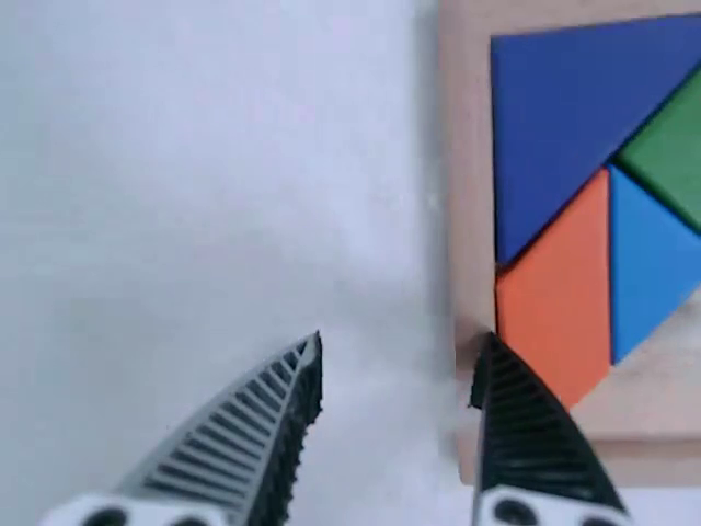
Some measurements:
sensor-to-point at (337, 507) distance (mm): 159
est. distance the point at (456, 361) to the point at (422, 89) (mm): 67
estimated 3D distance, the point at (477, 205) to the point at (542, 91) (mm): 26
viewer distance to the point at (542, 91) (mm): 99
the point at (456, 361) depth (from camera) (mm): 128
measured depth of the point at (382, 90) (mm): 111
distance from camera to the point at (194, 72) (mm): 115
